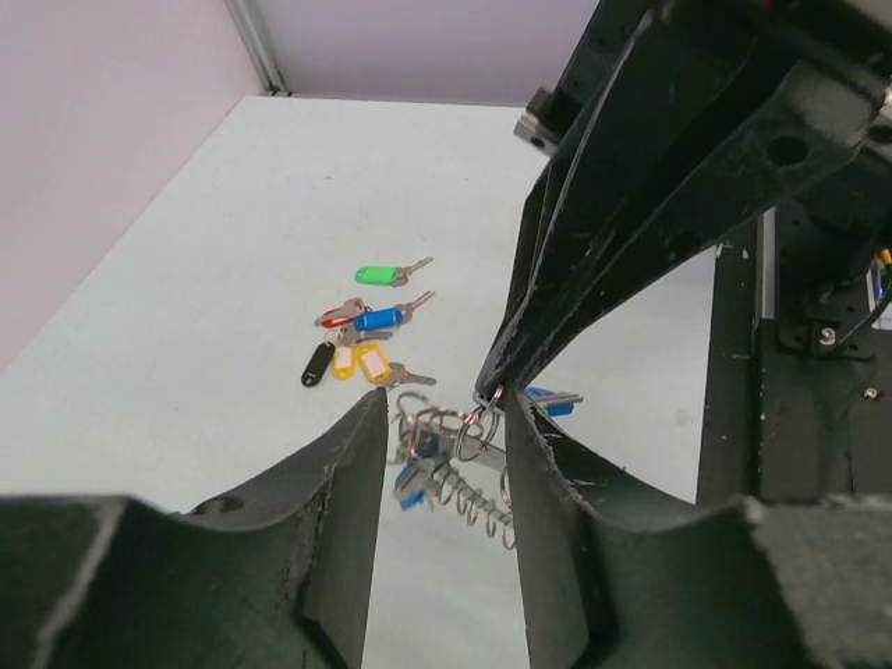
The sideways direction that takes the gripper away from the blue-tagged key @ [382, 319] is right.
Increasing the gripper's distance from the small silver key @ [410, 271] requires a lateral move to the right.
Direction to move the gripper sideways, toward the yellow-tagged key @ [372, 361]: left.
